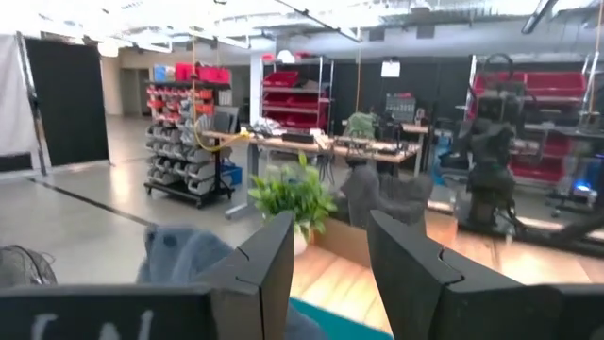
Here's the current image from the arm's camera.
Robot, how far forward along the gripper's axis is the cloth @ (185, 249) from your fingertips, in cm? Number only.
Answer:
7.2
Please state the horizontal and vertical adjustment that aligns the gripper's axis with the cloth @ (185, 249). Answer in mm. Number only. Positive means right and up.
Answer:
[-88, -59]
